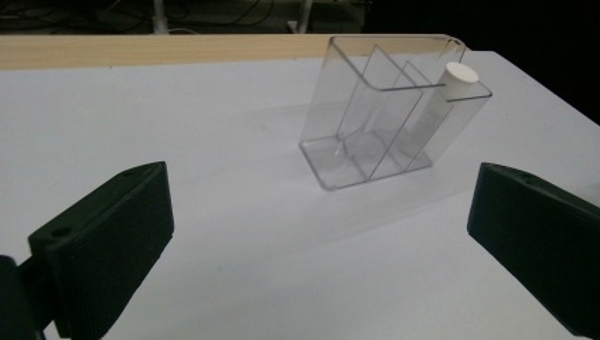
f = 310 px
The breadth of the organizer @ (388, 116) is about 134mm.
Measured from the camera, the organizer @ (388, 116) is 203mm away.
